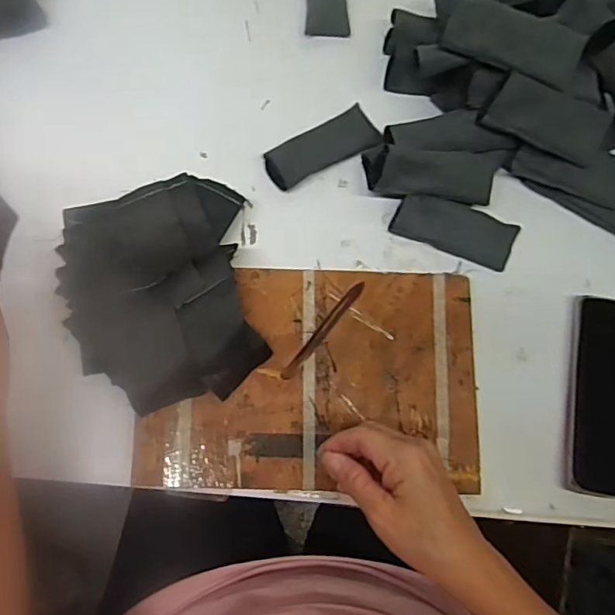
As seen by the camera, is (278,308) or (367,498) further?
(278,308)

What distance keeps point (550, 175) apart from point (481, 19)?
0.460ft

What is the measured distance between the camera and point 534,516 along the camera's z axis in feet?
1.443

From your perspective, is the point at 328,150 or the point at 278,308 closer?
the point at 278,308

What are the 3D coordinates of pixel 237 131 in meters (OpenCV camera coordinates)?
(-0.066, -0.158, 0.477)

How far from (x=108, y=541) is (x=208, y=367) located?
230 millimetres

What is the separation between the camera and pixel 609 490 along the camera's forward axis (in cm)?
45.2

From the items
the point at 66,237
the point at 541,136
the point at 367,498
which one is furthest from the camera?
the point at 541,136

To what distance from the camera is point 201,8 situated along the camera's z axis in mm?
502

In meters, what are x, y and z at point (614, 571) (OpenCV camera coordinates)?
(0.518, 0.459, 0.978)

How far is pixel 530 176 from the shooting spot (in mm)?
490

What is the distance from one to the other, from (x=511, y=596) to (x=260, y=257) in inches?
11.60

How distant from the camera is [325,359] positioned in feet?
1.401

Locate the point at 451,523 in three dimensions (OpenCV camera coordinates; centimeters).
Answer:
(8.3, 12.9, 32.2)

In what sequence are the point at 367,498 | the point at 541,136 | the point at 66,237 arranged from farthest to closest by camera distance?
the point at 541,136, the point at 66,237, the point at 367,498

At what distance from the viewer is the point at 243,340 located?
0.394 m

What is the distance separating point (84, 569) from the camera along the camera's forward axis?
45.1cm

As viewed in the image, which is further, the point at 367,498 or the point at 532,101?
the point at 532,101

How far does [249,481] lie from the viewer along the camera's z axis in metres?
0.396

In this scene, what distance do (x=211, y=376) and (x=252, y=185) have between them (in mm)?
177

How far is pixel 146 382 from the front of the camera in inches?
15.21

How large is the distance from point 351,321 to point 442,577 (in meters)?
0.194

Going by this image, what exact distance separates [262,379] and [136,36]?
342mm
